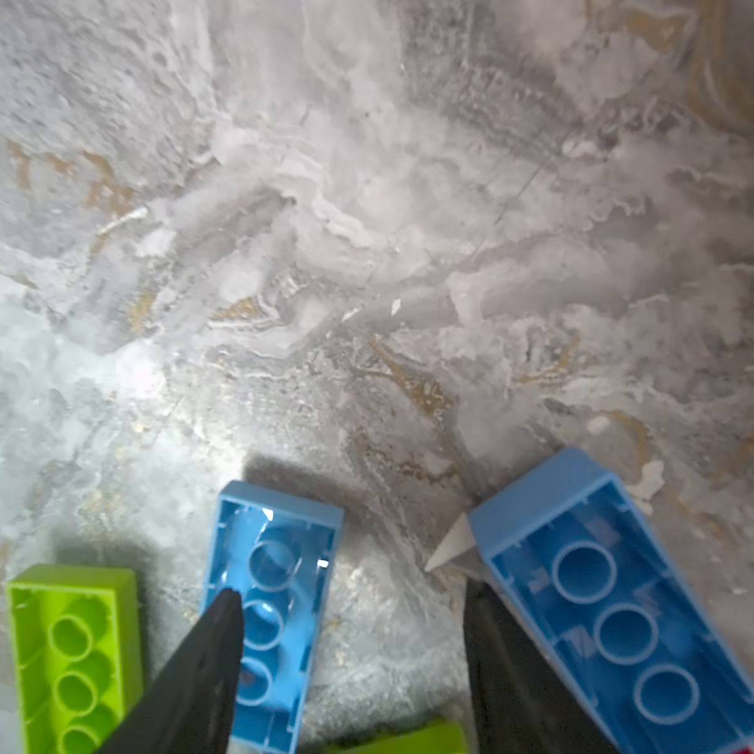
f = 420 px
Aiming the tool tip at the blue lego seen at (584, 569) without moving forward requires 0.05 m to the right and 0.01 m up.
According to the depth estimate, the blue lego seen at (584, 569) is 0.09 m from the camera.
